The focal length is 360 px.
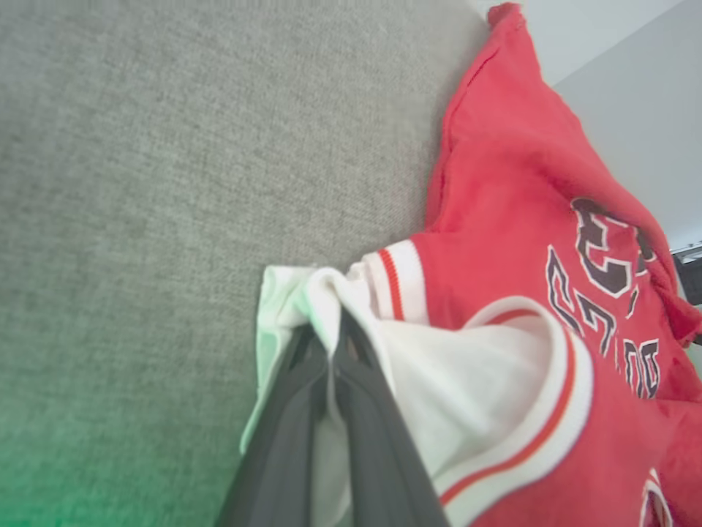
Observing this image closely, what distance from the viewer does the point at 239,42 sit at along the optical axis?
0.338 feet

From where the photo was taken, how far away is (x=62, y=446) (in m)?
0.06

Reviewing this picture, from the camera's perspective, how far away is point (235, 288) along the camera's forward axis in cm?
8.7

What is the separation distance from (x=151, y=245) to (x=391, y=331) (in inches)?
2.33

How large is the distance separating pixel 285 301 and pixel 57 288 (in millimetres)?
46

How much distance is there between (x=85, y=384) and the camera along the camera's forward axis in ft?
0.22

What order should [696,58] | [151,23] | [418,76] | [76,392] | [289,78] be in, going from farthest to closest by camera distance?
[696,58]
[418,76]
[289,78]
[151,23]
[76,392]

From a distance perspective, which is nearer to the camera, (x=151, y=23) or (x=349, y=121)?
(x=151, y=23)

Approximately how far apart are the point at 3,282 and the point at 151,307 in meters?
0.03

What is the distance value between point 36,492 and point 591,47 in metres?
0.75

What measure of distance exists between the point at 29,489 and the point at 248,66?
11.1 cm

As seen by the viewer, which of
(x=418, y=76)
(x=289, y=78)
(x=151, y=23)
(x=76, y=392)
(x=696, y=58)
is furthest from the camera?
(x=696, y=58)

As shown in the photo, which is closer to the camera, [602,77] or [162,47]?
[162,47]

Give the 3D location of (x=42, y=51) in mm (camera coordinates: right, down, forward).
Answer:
(-68, -47, 72)

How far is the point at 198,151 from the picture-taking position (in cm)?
8.8

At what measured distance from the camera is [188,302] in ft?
0.26

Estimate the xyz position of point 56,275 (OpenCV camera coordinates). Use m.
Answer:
(-0.058, 0.002, 0.067)

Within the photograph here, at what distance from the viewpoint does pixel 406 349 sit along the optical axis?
89 mm

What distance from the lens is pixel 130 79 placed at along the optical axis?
8.2 cm

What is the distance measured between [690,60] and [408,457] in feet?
2.70

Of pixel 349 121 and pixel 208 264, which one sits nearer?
pixel 208 264

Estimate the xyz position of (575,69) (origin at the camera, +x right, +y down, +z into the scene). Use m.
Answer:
(0.370, -0.320, 0.586)

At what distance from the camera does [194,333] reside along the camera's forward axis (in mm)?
79
